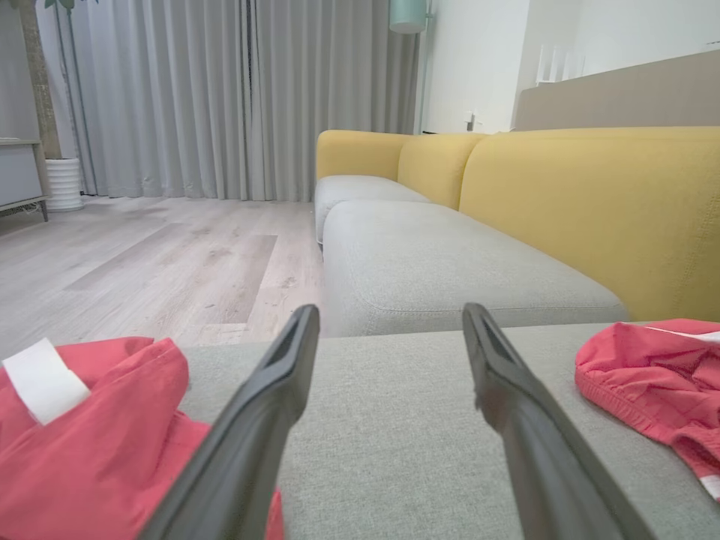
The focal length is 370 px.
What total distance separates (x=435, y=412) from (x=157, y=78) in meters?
3.719

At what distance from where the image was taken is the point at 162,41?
3064 mm

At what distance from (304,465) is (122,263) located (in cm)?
180.7

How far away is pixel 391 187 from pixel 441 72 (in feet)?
4.094

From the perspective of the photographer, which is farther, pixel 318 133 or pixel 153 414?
pixel 318 133

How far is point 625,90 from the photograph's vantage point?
111.1cm

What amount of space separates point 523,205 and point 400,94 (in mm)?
2686

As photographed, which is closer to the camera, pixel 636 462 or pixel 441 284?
pixel 636 462

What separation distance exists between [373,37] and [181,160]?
6.546 feet

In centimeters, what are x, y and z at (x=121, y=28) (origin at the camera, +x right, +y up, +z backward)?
(-186.3, 189.9, -299.2)

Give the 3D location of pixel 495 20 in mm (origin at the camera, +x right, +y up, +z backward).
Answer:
(717, 1326, -1915)

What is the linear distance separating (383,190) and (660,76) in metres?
1.227

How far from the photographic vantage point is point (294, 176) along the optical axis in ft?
11.535

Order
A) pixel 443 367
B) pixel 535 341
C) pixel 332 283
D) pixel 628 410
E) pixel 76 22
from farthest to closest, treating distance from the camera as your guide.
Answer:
pixel 76 22
pixel 332 283
pixel 535 341
pixel 443 367
pixel 628 410

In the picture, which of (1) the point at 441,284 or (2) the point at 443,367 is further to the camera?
(1) the point at 441,284

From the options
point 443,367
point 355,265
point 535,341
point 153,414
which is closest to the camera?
point 153,414

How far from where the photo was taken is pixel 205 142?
3.334 metres

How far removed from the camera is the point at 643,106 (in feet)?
3.428

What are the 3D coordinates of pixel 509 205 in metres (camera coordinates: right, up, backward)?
(0.511, 0.222, -1.224)

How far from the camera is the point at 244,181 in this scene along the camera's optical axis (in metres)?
3.474

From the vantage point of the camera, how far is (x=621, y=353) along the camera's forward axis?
0.312 metres

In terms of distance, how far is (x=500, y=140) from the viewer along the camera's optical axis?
1380 millimetres

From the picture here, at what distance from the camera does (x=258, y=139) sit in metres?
3.385
